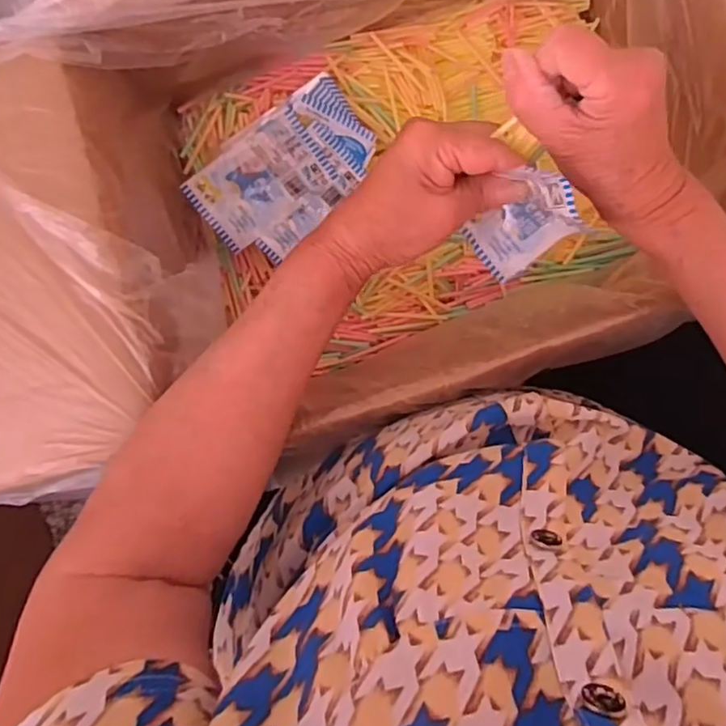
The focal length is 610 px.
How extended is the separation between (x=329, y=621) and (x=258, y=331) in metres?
0.14

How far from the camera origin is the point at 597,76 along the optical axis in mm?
265

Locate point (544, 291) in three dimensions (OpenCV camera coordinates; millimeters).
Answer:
(125, -51, 402)

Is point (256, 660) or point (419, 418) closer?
point (256, 660)

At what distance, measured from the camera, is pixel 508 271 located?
14.71 inches

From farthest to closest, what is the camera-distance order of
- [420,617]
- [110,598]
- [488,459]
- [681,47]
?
1. [681,47]
2. [488,459]
3. [110,598]
4. [420,617]

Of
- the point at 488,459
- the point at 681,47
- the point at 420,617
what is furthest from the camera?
the point at 681,47

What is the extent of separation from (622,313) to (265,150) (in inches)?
11.50

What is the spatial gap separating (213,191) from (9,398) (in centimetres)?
19.7

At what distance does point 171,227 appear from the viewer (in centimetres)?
43.8

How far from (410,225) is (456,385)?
0.10 meters

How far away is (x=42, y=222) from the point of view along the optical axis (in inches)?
13.13

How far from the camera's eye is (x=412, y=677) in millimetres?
233

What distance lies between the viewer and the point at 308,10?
1.210ft

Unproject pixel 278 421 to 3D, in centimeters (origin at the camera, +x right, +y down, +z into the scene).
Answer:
(-4.3, 2.7, 33.9)

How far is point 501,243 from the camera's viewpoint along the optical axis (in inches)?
14.38

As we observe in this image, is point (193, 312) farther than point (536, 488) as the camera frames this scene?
Yes

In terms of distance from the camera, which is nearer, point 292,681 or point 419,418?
point 292,681

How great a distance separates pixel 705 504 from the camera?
0.984ft

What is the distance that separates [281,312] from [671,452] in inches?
9.43

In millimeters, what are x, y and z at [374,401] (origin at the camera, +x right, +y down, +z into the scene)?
(9, 20, 375)

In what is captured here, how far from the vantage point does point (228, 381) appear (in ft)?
1.07

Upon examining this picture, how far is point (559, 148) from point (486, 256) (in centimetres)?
9.3
